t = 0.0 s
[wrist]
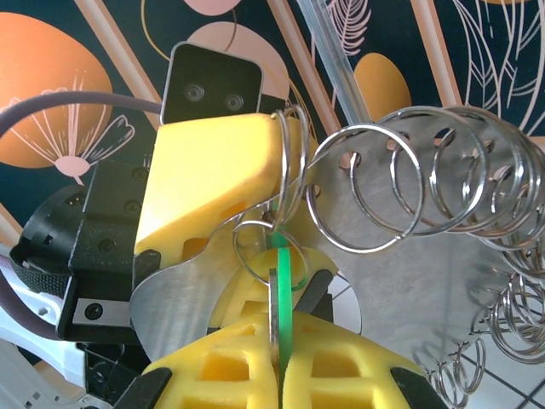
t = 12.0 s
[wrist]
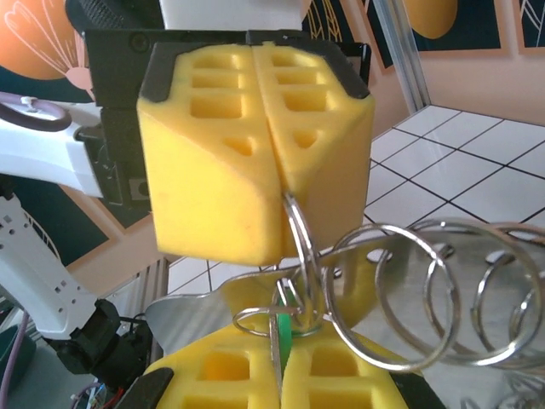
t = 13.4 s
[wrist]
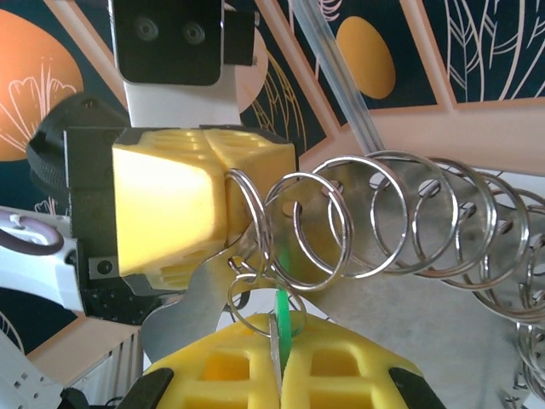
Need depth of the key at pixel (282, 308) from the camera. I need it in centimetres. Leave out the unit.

7.7

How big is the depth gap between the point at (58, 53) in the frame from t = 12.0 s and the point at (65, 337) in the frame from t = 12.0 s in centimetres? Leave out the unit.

17.8

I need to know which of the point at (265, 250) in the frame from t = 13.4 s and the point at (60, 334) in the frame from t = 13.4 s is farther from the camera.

point at (60, 334) in the frame from t = 13.4 s

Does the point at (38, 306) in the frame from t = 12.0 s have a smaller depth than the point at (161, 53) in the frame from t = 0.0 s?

yes

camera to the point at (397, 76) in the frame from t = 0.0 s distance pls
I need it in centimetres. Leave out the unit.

68.5

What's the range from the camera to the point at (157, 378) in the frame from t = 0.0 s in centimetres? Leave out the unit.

6.1

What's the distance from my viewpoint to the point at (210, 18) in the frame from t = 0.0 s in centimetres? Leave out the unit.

69.0

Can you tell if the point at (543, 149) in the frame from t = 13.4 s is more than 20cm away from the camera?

yes

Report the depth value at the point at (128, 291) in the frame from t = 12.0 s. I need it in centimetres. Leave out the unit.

76.5

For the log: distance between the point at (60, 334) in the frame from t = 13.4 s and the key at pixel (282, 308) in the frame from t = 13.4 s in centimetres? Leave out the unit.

82.7

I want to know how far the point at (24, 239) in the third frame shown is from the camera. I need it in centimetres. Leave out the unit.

24.6

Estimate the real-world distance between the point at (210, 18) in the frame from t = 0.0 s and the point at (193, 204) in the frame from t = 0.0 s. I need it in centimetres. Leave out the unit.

74.2

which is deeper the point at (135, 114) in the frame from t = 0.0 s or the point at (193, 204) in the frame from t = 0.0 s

point at (135, 114) in the frame from t = 0.0 s

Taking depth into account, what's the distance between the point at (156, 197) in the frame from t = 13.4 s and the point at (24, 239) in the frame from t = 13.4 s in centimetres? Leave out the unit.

23.3

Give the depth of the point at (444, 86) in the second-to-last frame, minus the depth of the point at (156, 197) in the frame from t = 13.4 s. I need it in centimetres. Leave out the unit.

63.3

